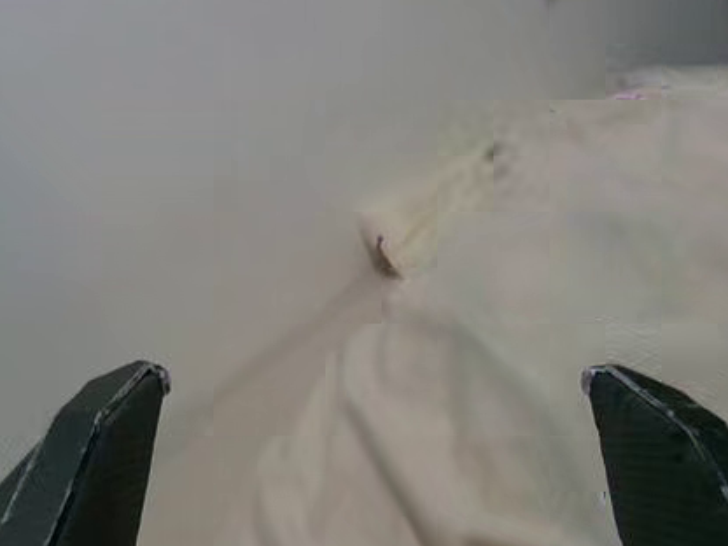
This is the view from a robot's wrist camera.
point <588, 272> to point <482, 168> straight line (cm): 82.1
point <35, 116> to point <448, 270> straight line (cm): 58.2
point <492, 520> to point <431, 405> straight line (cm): 7.8
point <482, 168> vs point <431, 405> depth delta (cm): 78.1
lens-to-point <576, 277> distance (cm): 35.2
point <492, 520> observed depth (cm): 30.4
